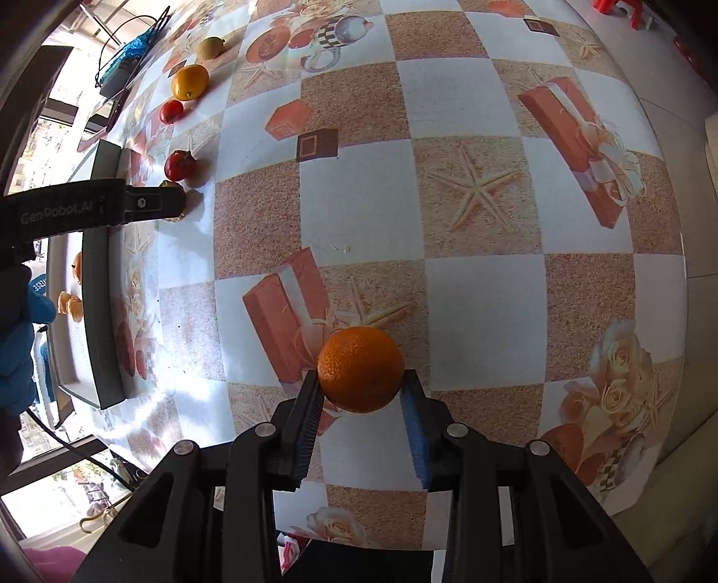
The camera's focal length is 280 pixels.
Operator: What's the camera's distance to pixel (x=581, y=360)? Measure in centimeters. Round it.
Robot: 13 centimetres
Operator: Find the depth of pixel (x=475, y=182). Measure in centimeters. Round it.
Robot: 14 centimetres
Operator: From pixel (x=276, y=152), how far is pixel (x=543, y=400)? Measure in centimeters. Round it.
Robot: 24 centimetres
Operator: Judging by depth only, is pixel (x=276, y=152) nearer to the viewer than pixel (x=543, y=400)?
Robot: No
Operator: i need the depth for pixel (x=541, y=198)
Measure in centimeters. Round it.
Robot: 13 centimetres
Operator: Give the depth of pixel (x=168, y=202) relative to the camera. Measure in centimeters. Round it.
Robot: 16 centimetres
